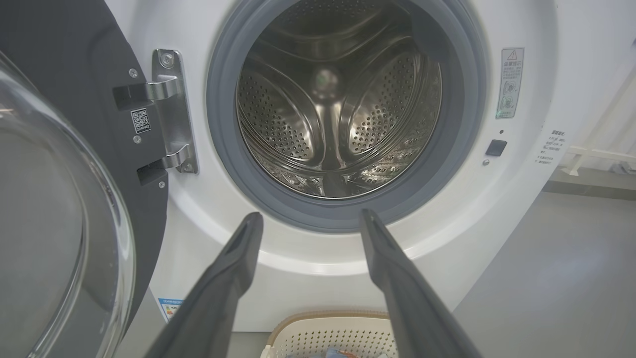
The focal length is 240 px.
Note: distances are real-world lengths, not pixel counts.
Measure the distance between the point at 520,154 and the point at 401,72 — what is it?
352 millimetres

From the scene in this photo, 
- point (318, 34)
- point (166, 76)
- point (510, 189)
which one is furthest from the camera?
point (318, 34)

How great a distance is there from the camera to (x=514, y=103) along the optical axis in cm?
28.7

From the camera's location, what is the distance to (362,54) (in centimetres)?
54.4

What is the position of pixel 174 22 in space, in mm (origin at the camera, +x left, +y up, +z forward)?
(135, 143, 224)

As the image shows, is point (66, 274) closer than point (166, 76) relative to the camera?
Yes

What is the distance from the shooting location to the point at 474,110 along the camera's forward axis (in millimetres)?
287

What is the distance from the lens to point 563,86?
260 mm

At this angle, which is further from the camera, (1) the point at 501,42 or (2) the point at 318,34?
(2) the point at 318,34

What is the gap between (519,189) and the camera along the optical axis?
13.08 inches

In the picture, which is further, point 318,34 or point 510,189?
point 318,34

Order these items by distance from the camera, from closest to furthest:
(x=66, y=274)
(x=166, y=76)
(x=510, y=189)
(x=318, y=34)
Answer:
(x=66, y=274) < (x=166, y=76) < (x=510, y=189) < (x=318, y=34)

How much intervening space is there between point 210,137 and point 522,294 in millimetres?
883

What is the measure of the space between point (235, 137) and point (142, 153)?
3.82 inches

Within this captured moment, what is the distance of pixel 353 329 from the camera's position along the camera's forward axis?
0.44 metres

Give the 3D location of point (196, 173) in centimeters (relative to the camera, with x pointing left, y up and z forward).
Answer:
(15.2, 0.0, 30.7)

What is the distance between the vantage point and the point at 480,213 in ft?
1.16

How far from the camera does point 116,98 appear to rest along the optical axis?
0.19 metres

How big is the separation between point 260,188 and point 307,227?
9.6 cm

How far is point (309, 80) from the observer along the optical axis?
0.57 metres

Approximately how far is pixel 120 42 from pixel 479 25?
329mm

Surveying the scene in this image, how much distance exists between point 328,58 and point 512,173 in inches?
16.35

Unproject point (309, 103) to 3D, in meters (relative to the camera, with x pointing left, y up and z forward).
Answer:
(0.017, 0.174, 0.605)
